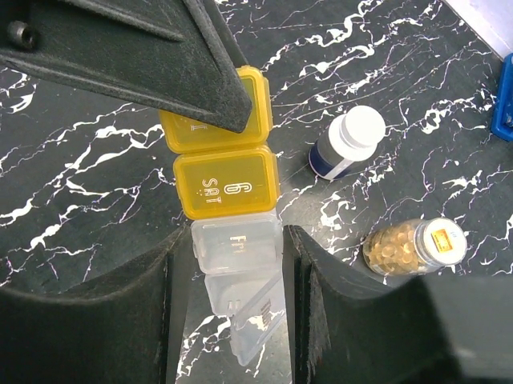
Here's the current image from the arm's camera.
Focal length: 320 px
the white cap @ (362, 127) left-right relation to gripper: right
the white cap @ (362, 127) camera range: 28.1 cm
the pill box @ (220, 183) side-to-side offset: left: 0.7 cm
